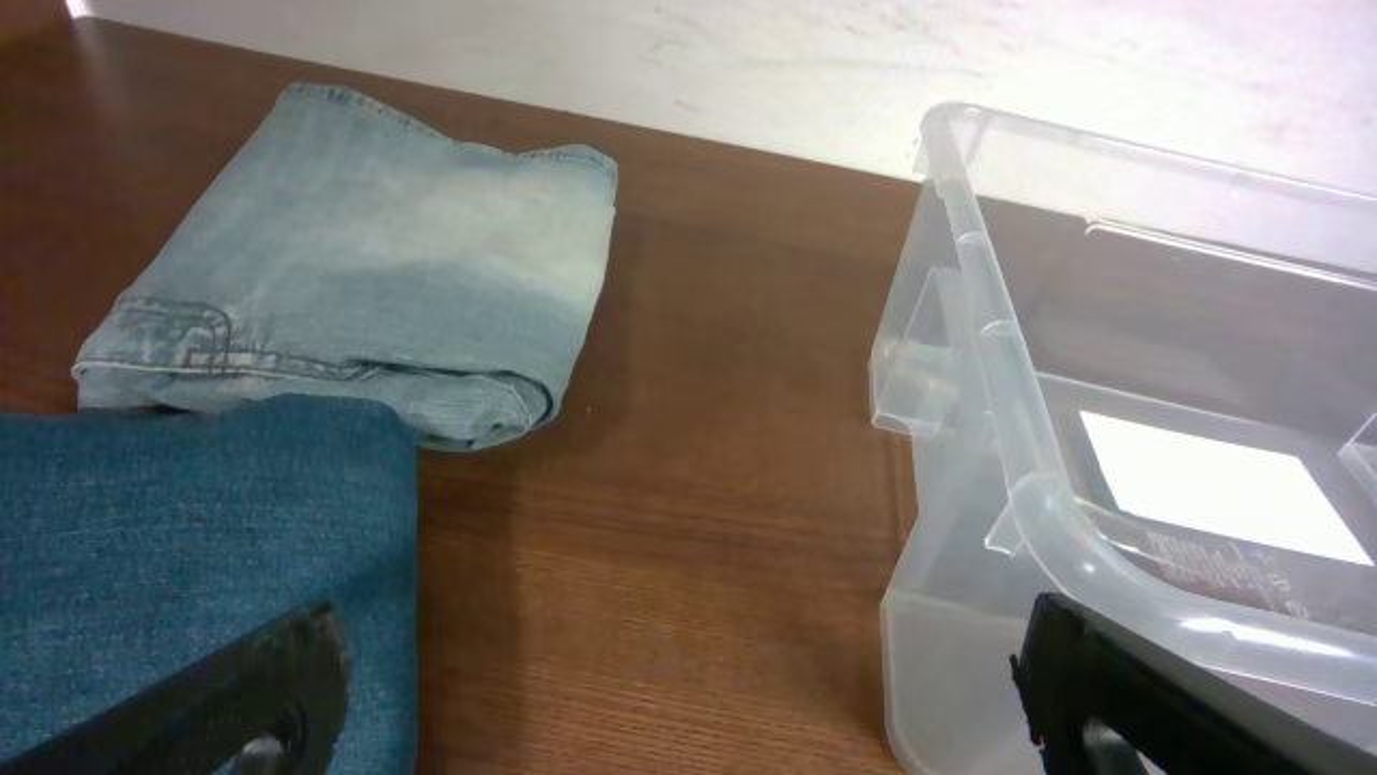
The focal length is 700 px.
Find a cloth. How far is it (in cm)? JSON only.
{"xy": [375, 270], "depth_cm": 30.4}
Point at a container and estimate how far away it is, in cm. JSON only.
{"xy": [1126, 351], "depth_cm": 39.1}
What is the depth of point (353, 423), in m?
0.23
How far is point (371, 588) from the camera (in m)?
0.20
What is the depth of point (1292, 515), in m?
0.35
